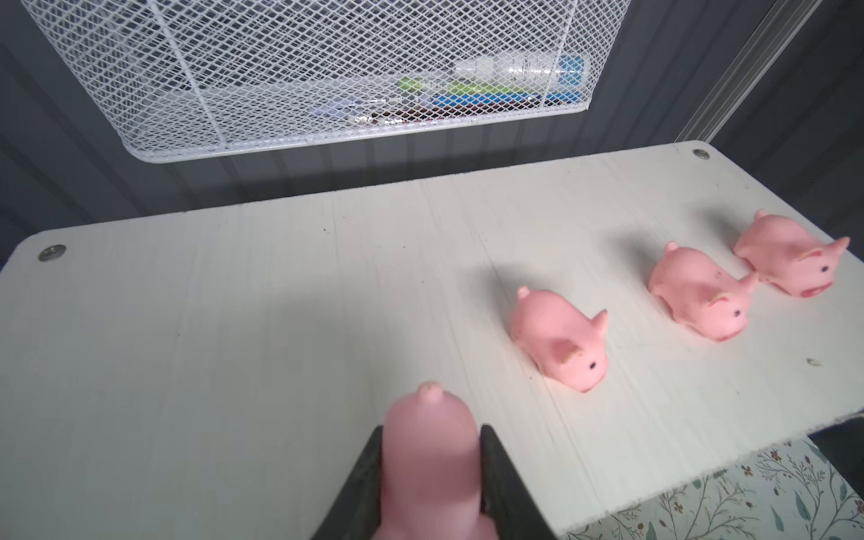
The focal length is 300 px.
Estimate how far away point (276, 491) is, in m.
0.12
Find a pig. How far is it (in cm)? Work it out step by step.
Position in the image: (562, 338)
Edges: (546, 376), (571, 304)
Size in the image = √((571 - 546)² + (376 - 304)²) = 76 px
Actual size ≈ 3.2 cm
Depth = focal length · actual size / size in the image = 300 · 3.2 / 76 = 12.6 cm
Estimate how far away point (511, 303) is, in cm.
16.7
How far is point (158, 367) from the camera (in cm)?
13.9
